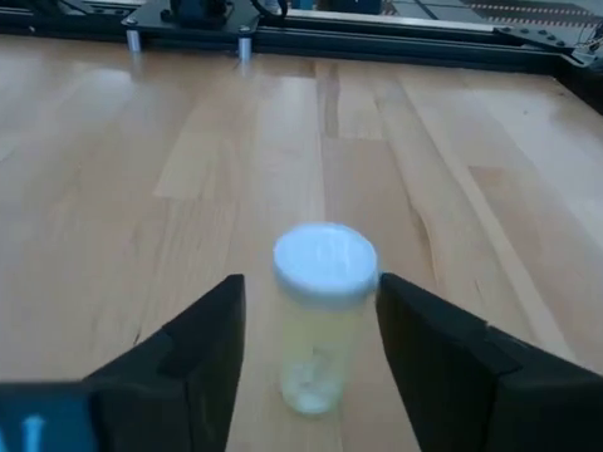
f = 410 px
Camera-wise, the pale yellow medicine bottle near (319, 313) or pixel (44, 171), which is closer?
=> pale yellow medicine bottle near (319, 313)
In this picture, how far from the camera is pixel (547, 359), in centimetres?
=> 6.4
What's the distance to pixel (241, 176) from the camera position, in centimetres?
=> 24.0
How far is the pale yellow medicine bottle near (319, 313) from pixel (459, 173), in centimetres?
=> 19.3
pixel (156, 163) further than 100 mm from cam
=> Yes
